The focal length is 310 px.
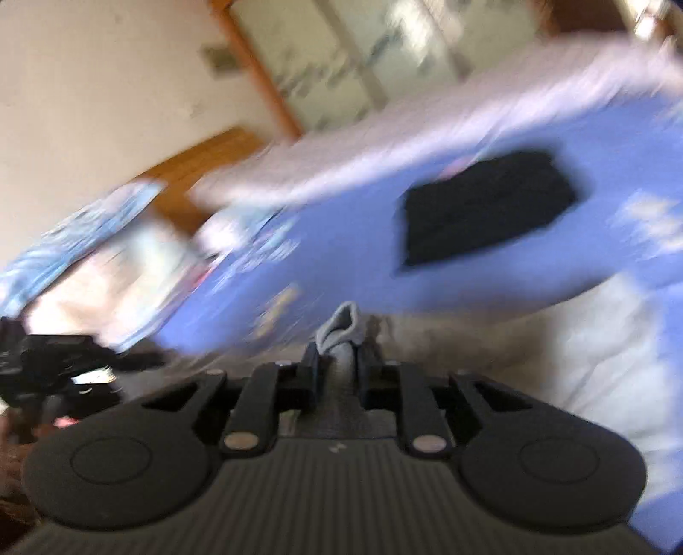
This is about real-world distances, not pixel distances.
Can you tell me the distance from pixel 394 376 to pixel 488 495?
0.055 m

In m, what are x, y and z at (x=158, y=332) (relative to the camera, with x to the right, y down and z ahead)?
(-0.502, 0.170, 0.791)

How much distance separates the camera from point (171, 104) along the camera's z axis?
1446 mm

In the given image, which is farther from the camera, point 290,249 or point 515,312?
point 290,249

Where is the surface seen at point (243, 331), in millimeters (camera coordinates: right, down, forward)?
(-167, 105, 549)

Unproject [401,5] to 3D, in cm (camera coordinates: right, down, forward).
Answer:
(42.9, -175.0, 150.2)

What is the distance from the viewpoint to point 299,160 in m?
1.349

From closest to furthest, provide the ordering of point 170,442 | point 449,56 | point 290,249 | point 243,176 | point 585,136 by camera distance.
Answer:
point 170,442 < point 585,136 < point 290,249 < point 243,176 < point 449,56

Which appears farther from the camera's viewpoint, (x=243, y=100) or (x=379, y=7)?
(x=243, y=100)

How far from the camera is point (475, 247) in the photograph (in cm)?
39.7

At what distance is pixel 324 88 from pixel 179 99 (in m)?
1.051

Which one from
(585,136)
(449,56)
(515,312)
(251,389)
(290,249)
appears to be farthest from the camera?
(449,56)

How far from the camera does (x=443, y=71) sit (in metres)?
1.723

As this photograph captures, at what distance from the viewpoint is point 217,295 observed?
0.778 m

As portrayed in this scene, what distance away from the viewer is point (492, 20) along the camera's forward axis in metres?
1.360

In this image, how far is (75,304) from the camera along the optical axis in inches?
24.52

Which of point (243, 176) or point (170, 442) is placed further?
point (243, 176)

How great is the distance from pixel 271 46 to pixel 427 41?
44.51 inches

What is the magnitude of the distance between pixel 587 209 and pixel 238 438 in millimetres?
468

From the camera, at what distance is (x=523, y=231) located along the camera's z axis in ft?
1.215

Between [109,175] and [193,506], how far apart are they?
5.169ft

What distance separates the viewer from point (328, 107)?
2.135 meters

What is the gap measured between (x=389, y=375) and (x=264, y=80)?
2.550 meters
